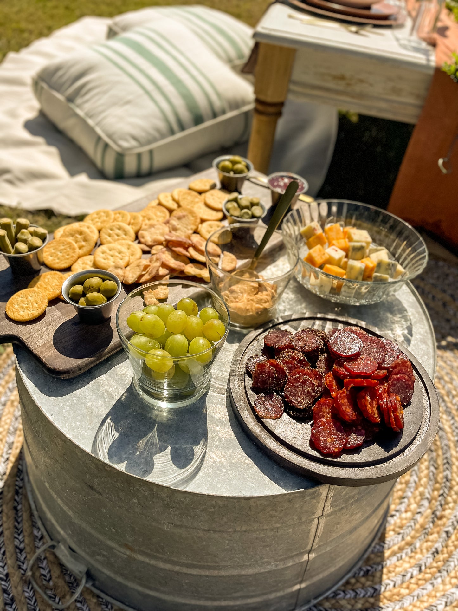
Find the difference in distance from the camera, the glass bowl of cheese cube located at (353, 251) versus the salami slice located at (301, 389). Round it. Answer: 15 centimetres
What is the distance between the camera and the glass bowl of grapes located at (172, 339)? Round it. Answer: 73 centimetres
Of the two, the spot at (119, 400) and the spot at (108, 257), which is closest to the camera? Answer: The spot at (119, 400)
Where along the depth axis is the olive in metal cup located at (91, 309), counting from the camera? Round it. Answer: 80 centimetres
